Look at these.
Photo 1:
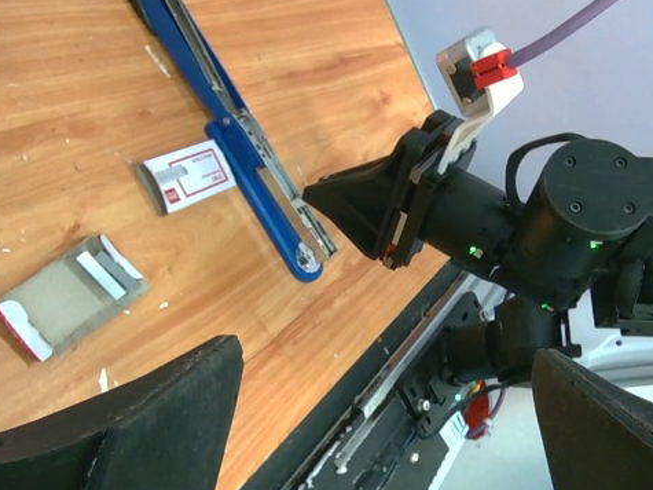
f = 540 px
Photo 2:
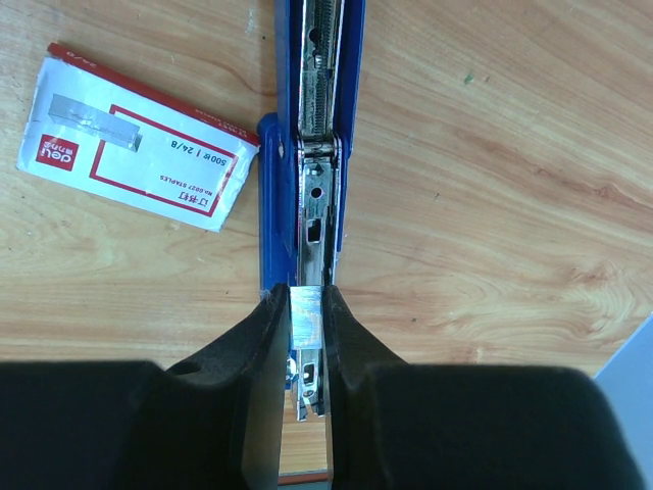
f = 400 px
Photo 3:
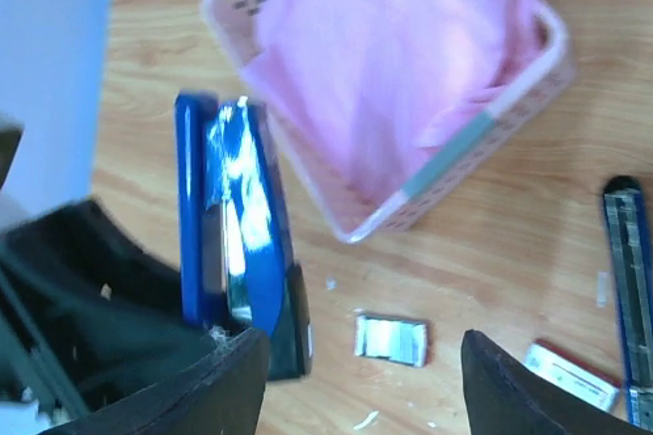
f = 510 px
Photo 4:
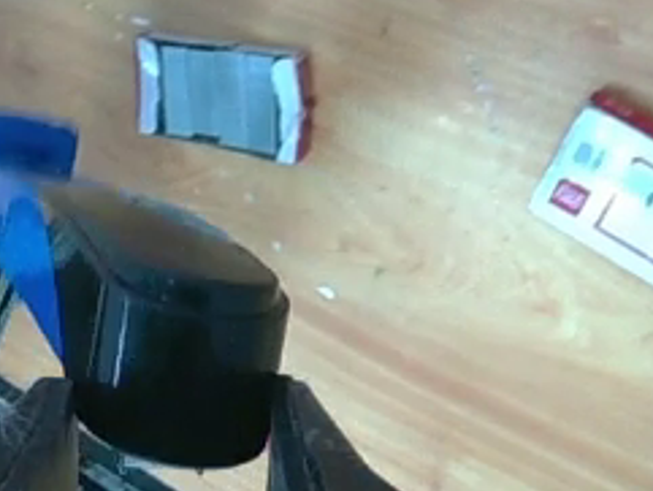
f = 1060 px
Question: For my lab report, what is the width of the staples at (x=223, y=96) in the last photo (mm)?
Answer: Roughly 38 millimetres

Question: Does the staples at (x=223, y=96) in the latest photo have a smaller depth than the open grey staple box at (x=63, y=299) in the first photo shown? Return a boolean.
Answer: False

